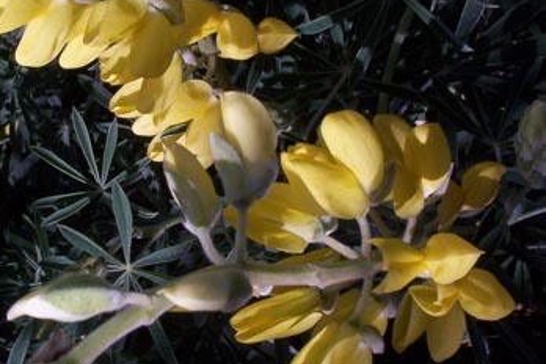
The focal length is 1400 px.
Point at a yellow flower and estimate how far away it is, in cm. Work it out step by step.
Position in the image: (449, 311)
Edge pixels: (393, 336), (504, 287)
Span in pixels = sqrt((504 - 393)**2 + (336 - 287)**2) = 121 px
Physical span ~ 1.5 cm
Depth = focal length * physical span / span in pixels = 1400 * 1.5 / 121 = 17.4 cm
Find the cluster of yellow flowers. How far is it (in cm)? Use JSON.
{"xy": [404, 262], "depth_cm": 16.9}
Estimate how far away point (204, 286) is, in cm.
14.8
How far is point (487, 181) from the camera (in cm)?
18.1
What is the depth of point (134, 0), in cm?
17.5
